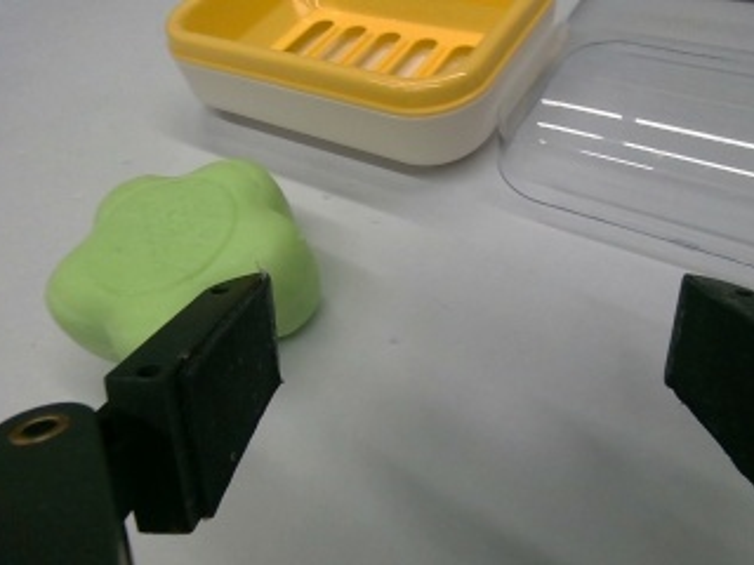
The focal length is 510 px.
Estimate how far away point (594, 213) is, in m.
0.16
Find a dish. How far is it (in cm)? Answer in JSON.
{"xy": [366, 71], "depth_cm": 15.2}
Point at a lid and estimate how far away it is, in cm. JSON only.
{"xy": [729, 165], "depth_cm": 15.9}
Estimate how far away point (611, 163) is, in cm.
16.6
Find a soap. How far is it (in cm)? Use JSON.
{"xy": [182, 253], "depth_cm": 12.0}
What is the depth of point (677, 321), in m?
0.09
